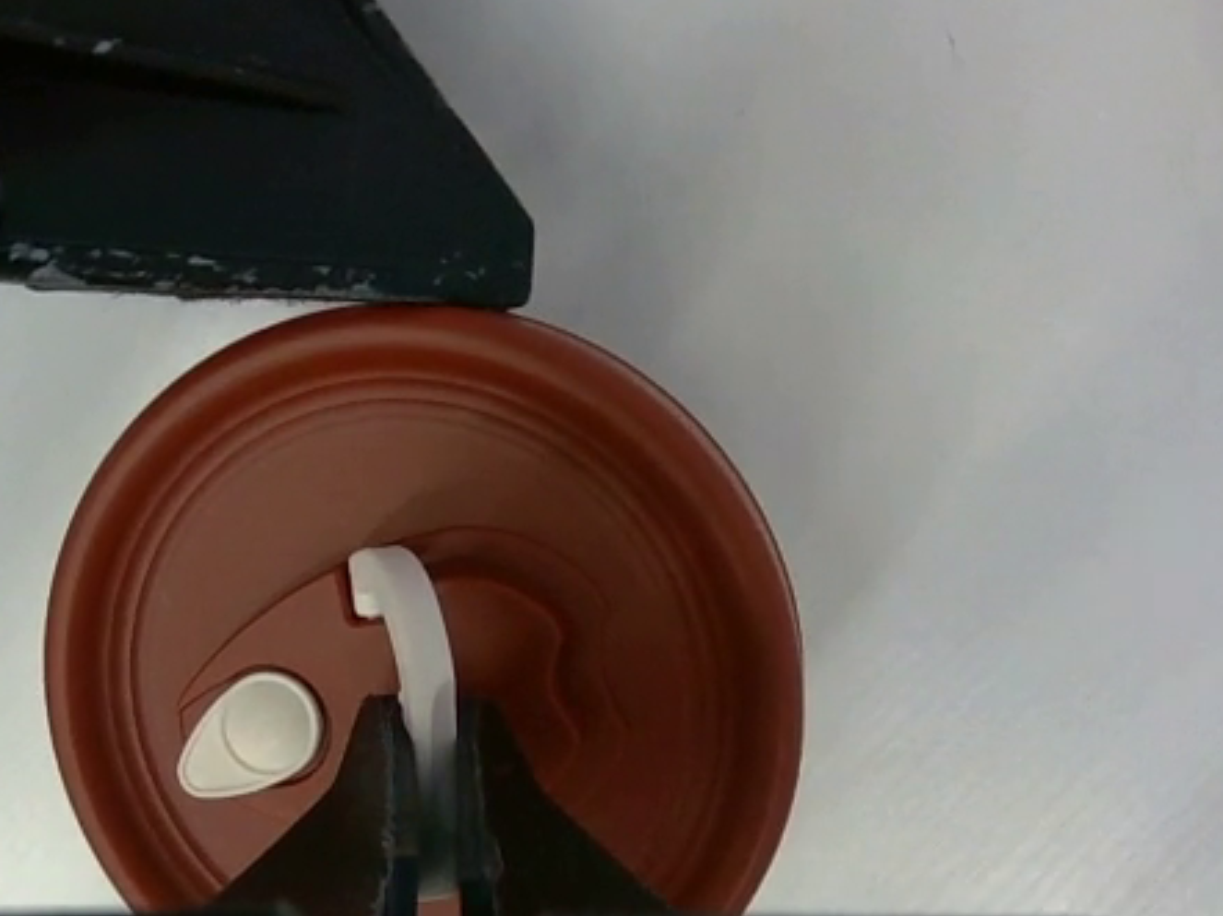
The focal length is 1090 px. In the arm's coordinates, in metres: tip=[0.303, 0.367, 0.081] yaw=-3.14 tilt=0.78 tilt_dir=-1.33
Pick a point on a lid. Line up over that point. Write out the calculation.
Lid: at (590, 538)
Where the gripper would land: (528, 641)
Error right in the image ≈ 0.020 m
Error up in the image ≈ 0.026 m
Image right, in the arm's axes = (cos(yaw), sin(yaw)) = (cos(-3.14), sin(-3.14)) = (-1.000, -0.002)
Image up, in the arm's axes = (-sin(yaw), cos(yaw)) = (0.002, -1.000)
Move = error right × image right + error up × image up = 0.020 × (-1.000, -0.002) + 0.026 × (0.002, -1.000) = (-0.020, -0.026) m
Target = tip + move = (0.303, 0.367) + (-0.020, -0.026) = (0.283, 0.341) m
Length of the move = √((-0.020)² + (-0.026)²) = 0.033 m
Already lined up (within 0.02 m)? 0.033 ≥ 0.02, so no
